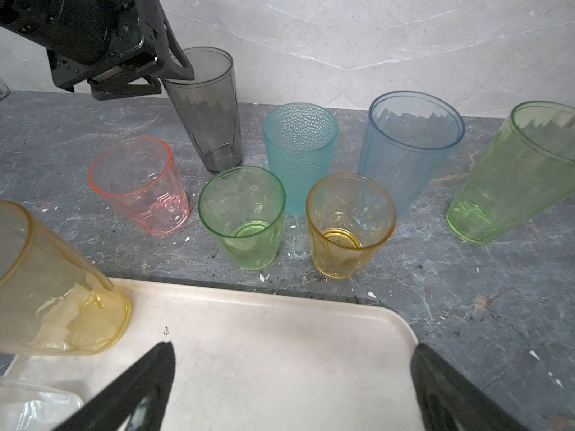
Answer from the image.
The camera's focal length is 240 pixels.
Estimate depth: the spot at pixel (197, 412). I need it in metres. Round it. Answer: 0.22
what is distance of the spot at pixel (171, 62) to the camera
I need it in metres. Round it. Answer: 0.22
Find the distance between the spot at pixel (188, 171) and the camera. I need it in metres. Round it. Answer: 0.38
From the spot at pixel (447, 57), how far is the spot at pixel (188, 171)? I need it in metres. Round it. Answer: 0.46
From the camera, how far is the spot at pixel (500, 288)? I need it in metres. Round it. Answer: 0.27
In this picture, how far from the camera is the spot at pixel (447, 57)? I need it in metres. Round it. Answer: 0.40
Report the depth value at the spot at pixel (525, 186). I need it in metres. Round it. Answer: 0.21
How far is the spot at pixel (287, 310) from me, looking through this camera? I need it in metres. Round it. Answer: 0.26
